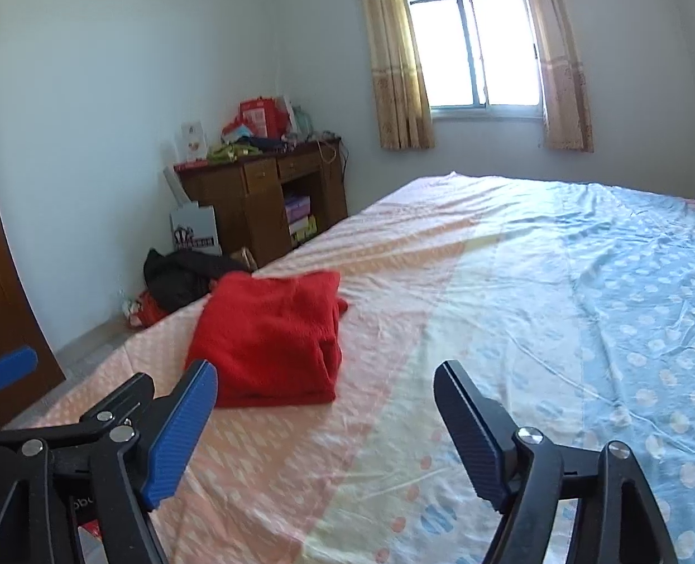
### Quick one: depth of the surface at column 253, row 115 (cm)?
207.3cm

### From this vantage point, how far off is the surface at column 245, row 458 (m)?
0.281m

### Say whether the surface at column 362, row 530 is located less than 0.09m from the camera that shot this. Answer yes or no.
no

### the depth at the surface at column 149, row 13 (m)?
1.333m

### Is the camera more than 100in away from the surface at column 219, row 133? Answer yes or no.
no

